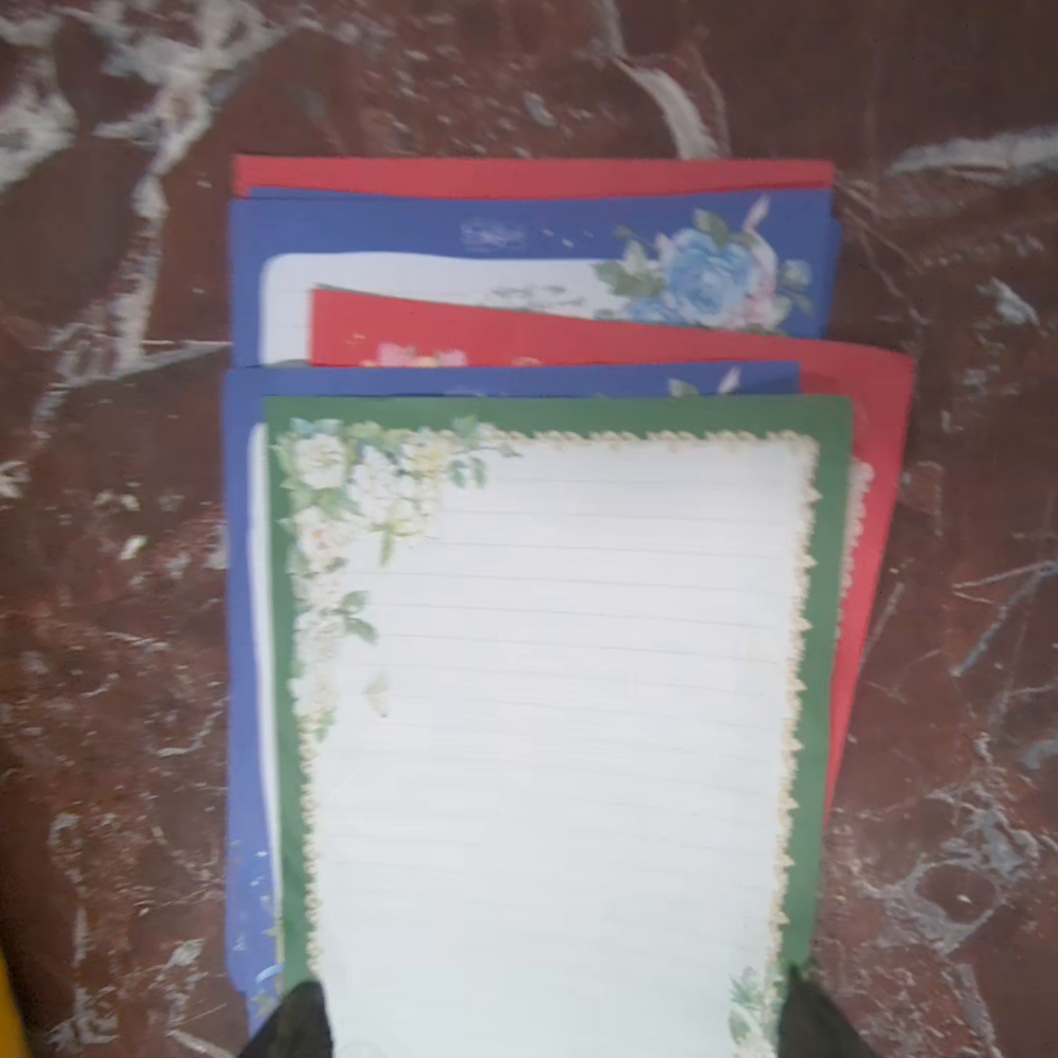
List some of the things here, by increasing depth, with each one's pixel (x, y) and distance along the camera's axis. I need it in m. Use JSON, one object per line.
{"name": "blue floral paper sheet", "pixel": [755, 262], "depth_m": 0.190}
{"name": "blue floral paper sheet", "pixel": [253, 961], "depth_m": 0.249}

